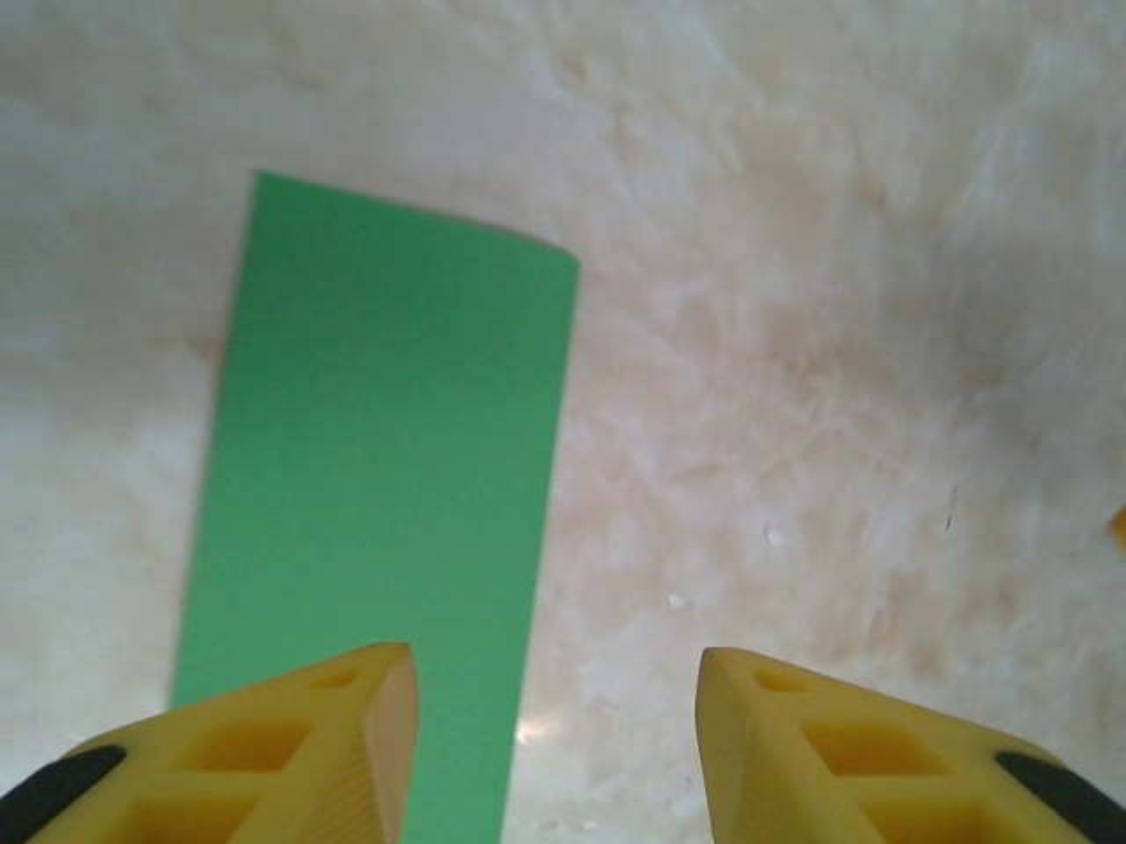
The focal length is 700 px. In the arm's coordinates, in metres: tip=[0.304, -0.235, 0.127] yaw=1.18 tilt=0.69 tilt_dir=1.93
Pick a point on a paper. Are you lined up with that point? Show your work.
Paper: at (379, 475)
Spot straight below the gripper: (344, 549)
Gap right in the image: about 0.010 m
Gap up in the image: about 0.020 m
Image right, in the arm's axes = (cos(yaw), sin(yaw)) = (cos(1.18), sin(1.18)) = (0.381, 0.925)
Image up, in the arm's axes = (-sin(yaw), cos(yaw)) = (-0.925, 0.381)
Move = gap right * image right + gap up * image up = 0.010 * (0.381, 0.925) + 0.020 * (-0.925, 0.381) = (-0.015, 0.017) m
Target = tip + move = (0.304, -0.235) + (-0.015, 0.017) = (0.289, -0.218) m
Length of the move = sqrt((-0.015)^2 + 0.017^2) = 0.023 m
Lined up (within 0.02 m)? 0.023 >= 0.02, so no
